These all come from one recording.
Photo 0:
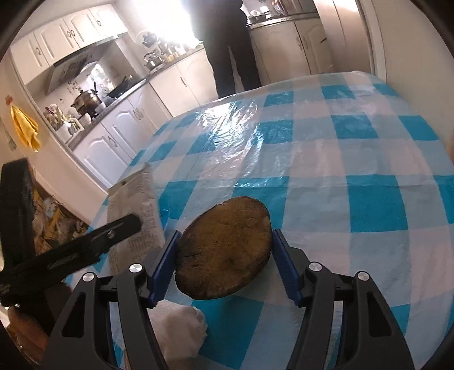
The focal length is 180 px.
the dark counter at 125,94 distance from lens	135 cm.
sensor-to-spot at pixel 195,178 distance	23 cm.
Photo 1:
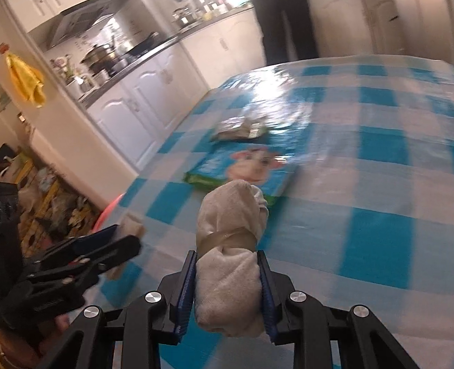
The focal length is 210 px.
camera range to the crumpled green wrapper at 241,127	26 cm.
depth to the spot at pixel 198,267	10 cm.
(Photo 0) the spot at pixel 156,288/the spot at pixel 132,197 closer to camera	The spot at pixel 156,288.
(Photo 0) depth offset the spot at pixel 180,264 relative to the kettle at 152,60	-151 cm.
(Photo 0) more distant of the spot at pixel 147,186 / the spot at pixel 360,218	The spot at pixel 147,186.
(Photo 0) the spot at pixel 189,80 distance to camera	157 cm.
